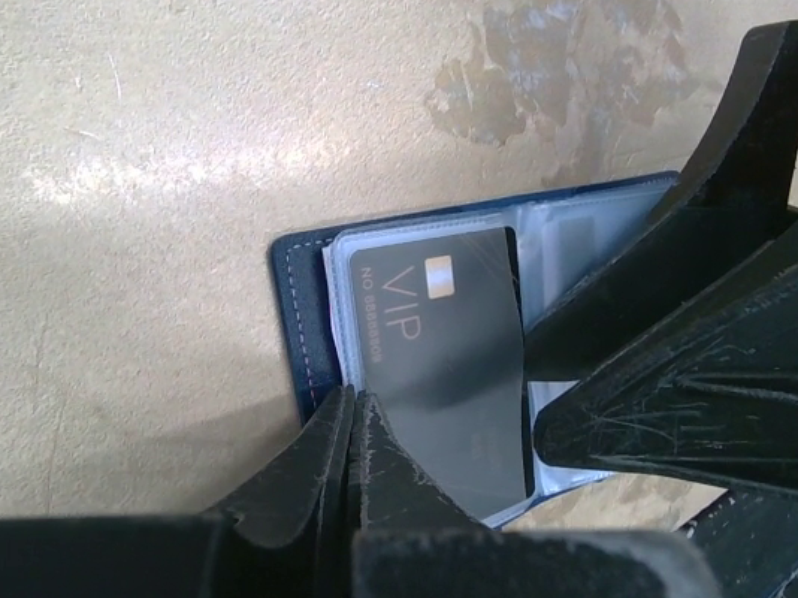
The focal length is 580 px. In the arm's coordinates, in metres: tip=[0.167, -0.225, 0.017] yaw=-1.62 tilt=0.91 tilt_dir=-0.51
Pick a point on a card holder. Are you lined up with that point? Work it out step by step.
Card holder: pixel (299, 319)
Spot straight below the gripper: (340, 399)
Offset right in the picture ≈ -0.013 m
Offset up in the picture ≈ 0.021 m
Picture right, in the arm's axes = (cos(yaw), sin(yaw)) = (cos(-1.62), sin(-1.62)) = (-0.049, -0.999)
Picture up, in the arm's axes = (-sin(yaw), cos(yaw)) = (0.999, -0.049)
Move = offset right · picture right + offset up · picture up = -0.013 · (-0.049, -0.999) + 0.021 · (0.999, -0.049) = (0.022, 0.012) m
New position = tip + move = (0.167, -0.225) + (0.022, 0.012) = (0.189, -0.213) m
Distance to move = √(0.022² + 0.012²) = 0.025 m
Lined up (within 0.02 m)? 0.025 ≥ 0.02, so no
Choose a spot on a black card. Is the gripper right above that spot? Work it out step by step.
Black card: pixel (437, 371)
Spot straight below the gripper: (340, 399)
Offset right in the picture ≈ 0.026 m
Offset up in the picture ≈ 0.006 m
Picture right, in the arm's axes = (cos(yaw), sin(yaw)) = (cos(-1.62), sin(-1.62)) = (-0.049, -0.999)
Picture up, in the arm's axes = (-sin(yaw), cos(yaw)) = (0.999, -0.049)
Move = offset right · picture right + offset up · picture up = 0.026 · (-0.049, -0.999) + 0.006 · (0.999, -0.049) = (0.005, -0.026) m
New position = tip + move = (0.167, -0.225) + (0.005, -0.026) = (0.172, -0.251) m
Distance to move = √(0.005² + (-0.026)²) = 0.026 m
Lined up (within 0.02 m)? 0.026 ≥ 0.02, so no
